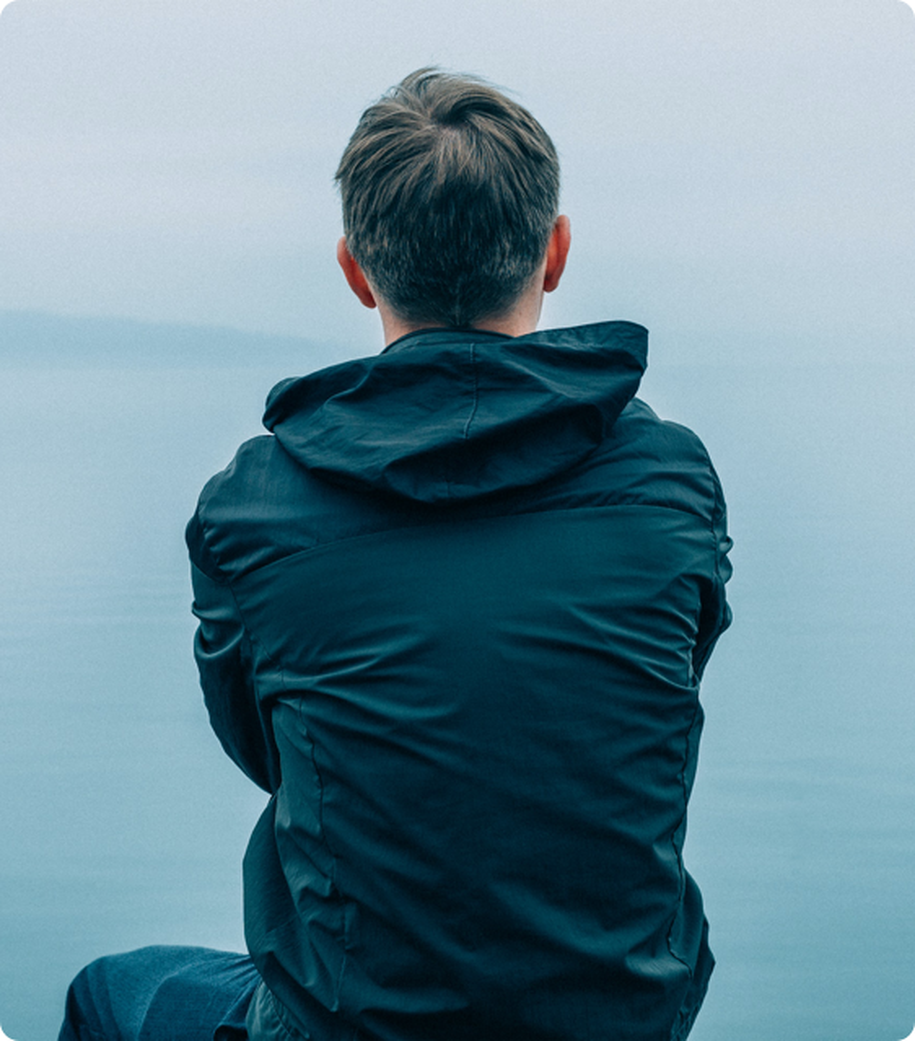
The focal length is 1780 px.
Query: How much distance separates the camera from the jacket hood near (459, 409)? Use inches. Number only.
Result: 55.3
